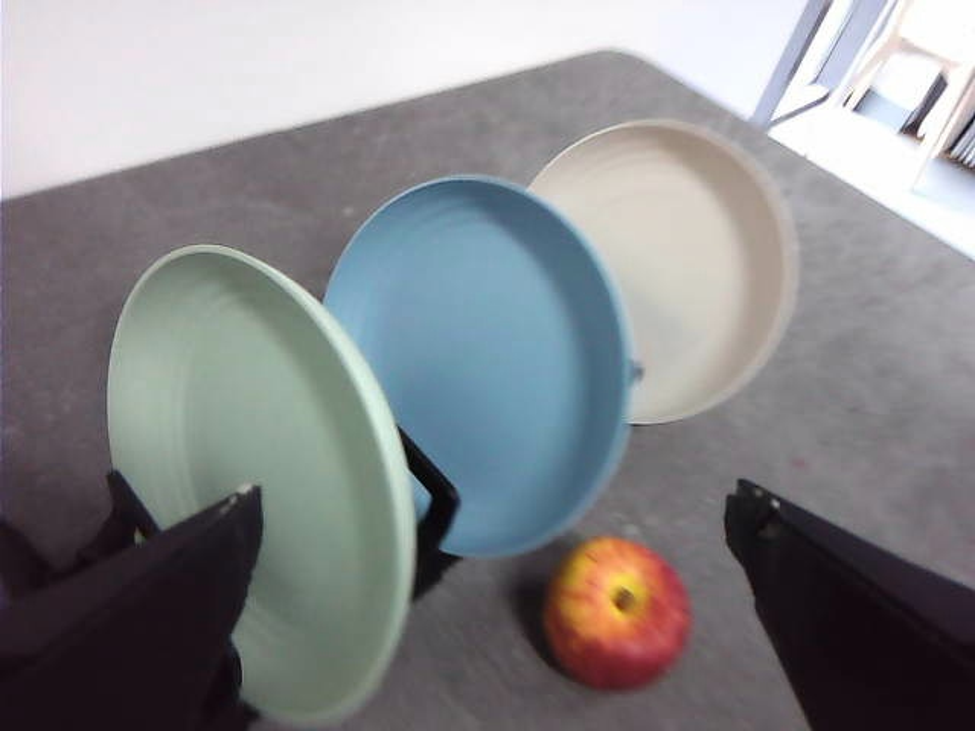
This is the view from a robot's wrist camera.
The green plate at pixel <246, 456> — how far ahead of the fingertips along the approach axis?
0.174 metres
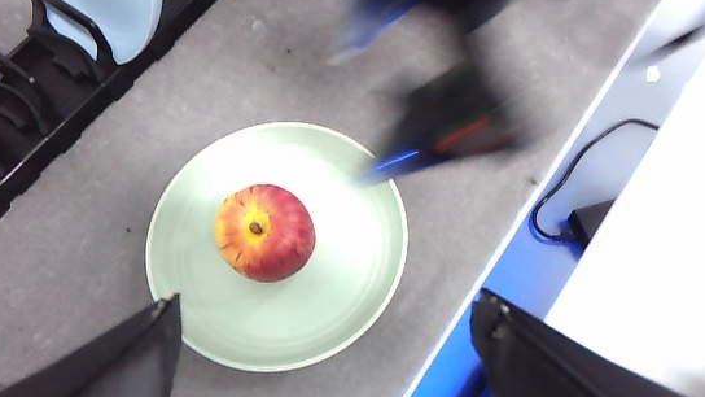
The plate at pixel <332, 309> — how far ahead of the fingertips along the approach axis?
0.264 metres
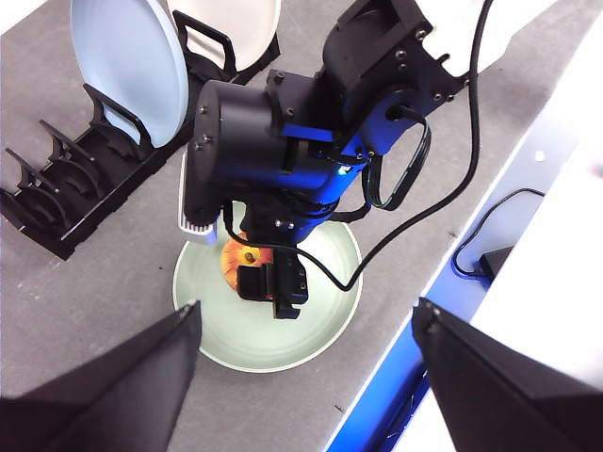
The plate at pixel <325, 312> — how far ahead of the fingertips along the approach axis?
0.268 metres
